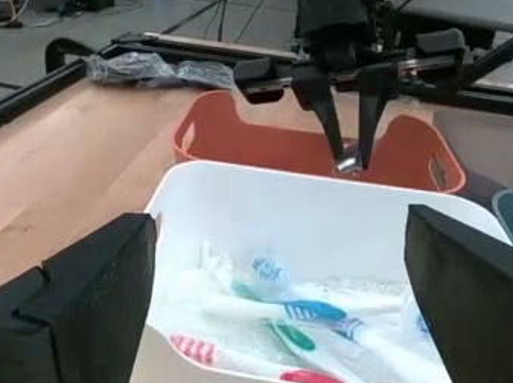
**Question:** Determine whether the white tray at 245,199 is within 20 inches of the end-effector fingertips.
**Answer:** Yep.

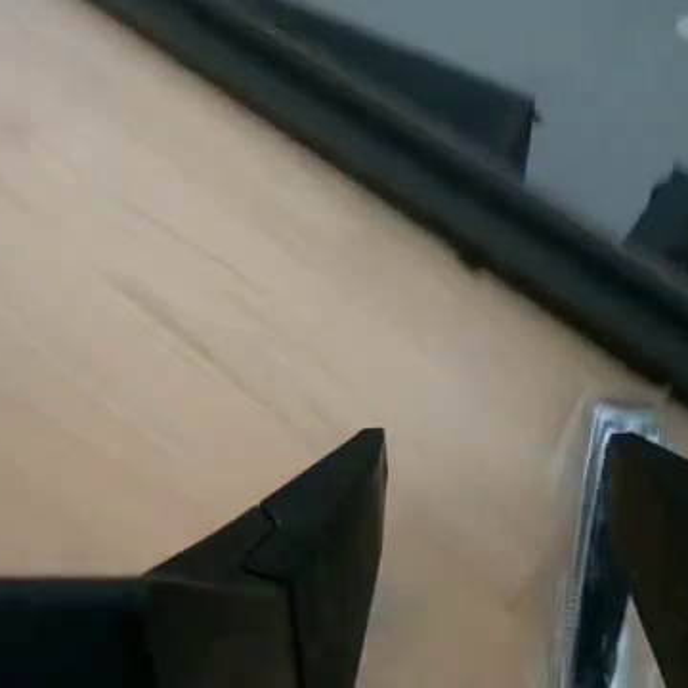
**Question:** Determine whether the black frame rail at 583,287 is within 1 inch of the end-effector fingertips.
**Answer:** Nope.

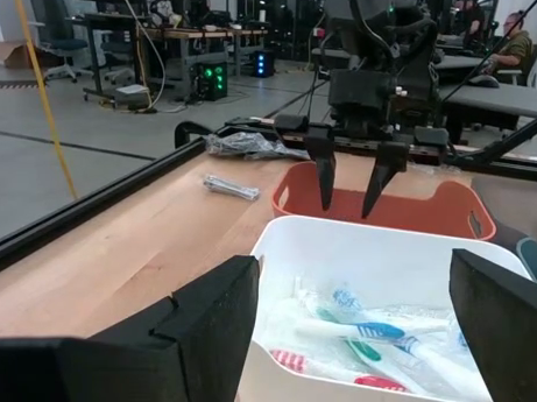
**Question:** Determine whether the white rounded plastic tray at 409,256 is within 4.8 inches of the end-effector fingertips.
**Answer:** Nope.

